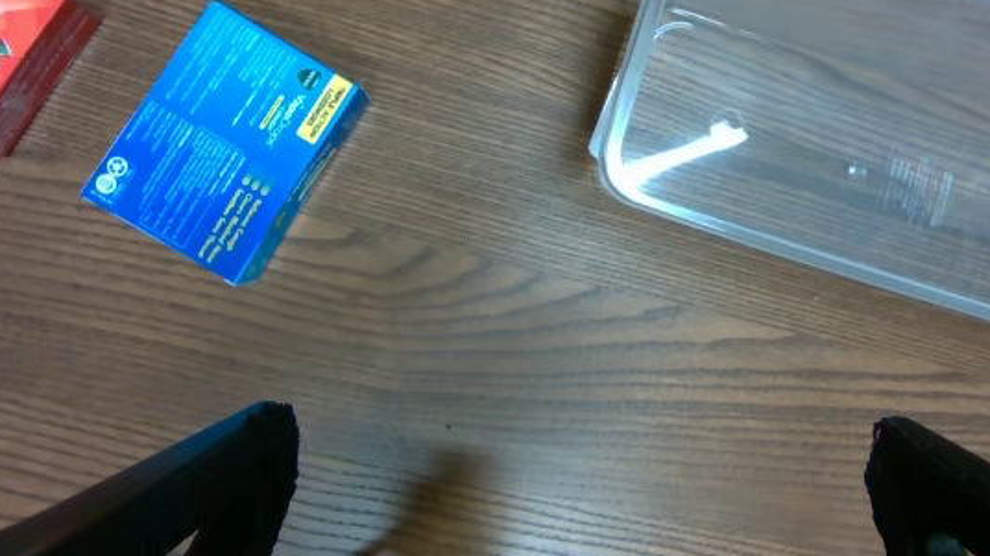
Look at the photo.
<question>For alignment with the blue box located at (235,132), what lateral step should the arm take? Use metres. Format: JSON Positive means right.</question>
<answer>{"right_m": -0.162}</answer>
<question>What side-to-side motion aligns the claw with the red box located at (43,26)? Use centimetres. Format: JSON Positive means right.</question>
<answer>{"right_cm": -24.5}</answer>
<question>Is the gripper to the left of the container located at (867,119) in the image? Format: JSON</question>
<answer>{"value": true}</answer>
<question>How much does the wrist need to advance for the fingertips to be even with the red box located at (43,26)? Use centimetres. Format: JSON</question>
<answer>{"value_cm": 21.2}</answer>
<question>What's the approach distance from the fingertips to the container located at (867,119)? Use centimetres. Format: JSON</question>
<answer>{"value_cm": 27.3}</answer>
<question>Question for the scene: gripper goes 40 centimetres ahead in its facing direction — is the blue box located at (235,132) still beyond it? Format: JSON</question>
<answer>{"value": false}</answer>
